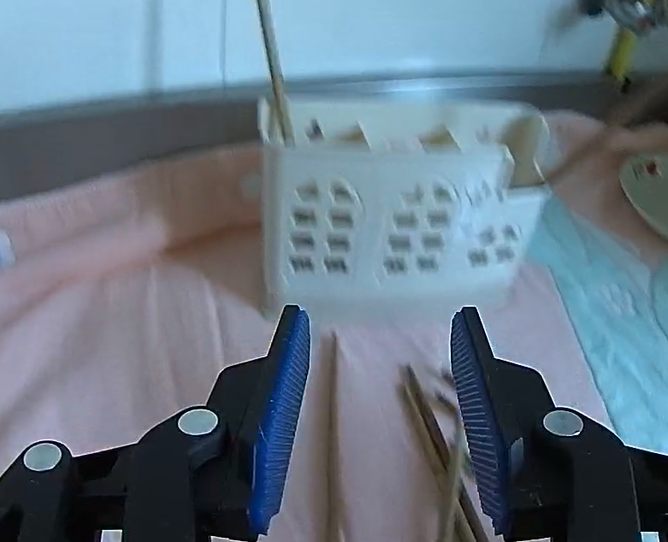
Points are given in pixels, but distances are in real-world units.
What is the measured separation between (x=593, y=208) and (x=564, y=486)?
1.680 ft

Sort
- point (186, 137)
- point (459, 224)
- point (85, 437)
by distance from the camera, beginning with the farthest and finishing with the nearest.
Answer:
1. point (186, 137)
2. point (459, 224)
3. point (85, 437)

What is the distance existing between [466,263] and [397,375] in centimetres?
9.1

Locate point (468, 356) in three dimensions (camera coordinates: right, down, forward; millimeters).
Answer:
(27, 18, 103)

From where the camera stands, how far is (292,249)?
1.090 feet

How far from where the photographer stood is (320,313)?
37.1cm

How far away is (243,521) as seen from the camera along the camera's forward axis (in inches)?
2.73

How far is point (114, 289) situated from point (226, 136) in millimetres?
148

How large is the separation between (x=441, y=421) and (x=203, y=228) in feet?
0.773

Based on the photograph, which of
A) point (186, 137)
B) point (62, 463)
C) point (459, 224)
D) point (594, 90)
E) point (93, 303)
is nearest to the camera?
point (62, 463)

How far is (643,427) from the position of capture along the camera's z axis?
31.4 centimetres

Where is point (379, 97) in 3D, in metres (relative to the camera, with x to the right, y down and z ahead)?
(0.037, -0.146, 0.425)

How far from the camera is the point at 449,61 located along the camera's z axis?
456 millimetres

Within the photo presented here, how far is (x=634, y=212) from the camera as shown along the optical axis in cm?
50.0

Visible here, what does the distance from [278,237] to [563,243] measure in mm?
289

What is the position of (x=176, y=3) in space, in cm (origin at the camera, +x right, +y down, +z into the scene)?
(-12.0, -19.1, 33.9)

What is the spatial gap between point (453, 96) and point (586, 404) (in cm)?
29.3

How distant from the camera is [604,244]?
0.469 meters

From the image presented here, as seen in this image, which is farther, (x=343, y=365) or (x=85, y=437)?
(x=343, y=365)

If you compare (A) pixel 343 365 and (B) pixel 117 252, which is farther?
(B) pixel 117 252

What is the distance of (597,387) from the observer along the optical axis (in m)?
0.342

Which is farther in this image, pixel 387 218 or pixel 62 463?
pixel 387 218

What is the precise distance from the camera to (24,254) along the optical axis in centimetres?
36.6
